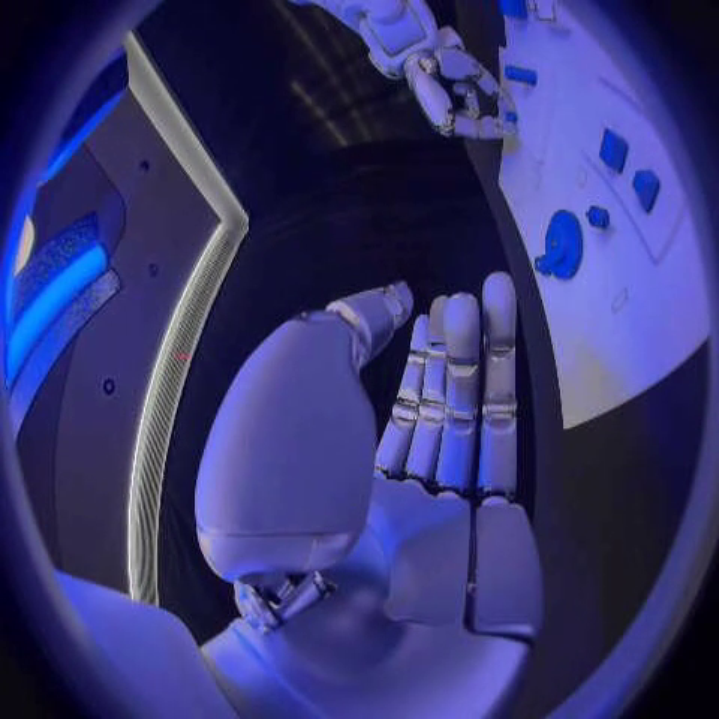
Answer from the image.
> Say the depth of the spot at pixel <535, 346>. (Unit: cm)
25.1 centimetres
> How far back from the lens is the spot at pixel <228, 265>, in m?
1.361 metres
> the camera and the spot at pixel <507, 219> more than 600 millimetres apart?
no
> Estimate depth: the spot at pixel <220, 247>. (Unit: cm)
132.5 centimetres
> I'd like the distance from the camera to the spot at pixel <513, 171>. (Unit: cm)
23.0 centimetres
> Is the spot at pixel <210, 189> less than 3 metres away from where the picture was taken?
yes
